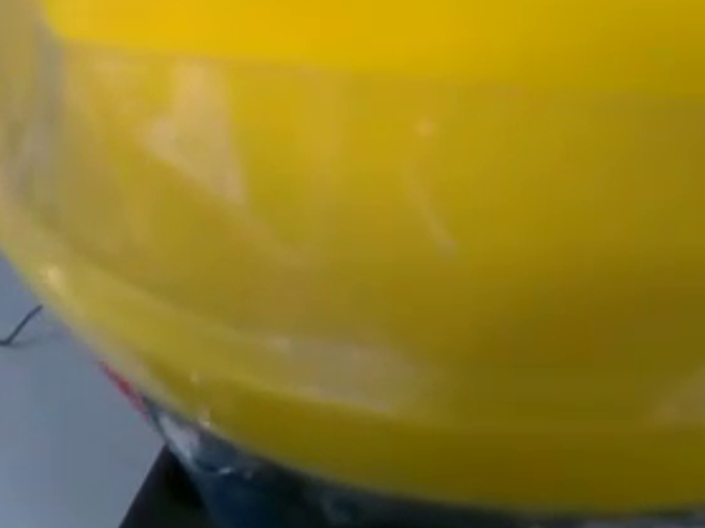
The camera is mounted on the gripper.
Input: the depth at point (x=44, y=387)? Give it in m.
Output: 1.388 m.
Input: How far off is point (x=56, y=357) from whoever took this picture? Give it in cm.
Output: 141.2 cm.
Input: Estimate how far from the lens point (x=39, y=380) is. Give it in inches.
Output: 55.1 in.
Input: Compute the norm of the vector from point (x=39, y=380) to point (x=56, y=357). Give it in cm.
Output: 4.6 cm.
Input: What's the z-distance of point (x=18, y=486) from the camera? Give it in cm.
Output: 129.9 cm.
